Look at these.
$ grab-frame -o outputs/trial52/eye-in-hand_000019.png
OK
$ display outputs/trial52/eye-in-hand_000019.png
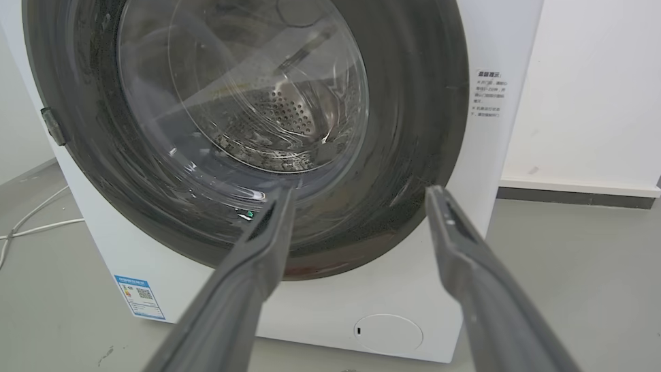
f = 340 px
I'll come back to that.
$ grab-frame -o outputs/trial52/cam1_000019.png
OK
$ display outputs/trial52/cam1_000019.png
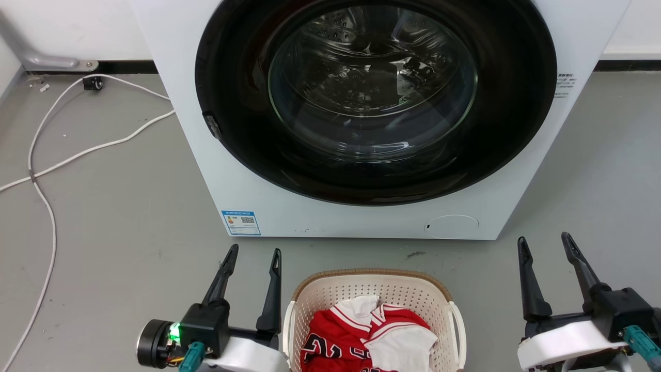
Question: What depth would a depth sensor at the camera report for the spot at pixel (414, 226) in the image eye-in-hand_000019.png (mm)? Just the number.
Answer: 383

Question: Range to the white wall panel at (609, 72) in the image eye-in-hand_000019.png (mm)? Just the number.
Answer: 746

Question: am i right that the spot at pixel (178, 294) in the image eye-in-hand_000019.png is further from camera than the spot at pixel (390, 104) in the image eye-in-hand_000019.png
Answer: yep

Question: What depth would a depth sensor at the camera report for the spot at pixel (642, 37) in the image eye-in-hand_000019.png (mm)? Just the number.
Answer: 689

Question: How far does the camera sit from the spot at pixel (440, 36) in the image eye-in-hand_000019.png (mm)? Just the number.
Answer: 277

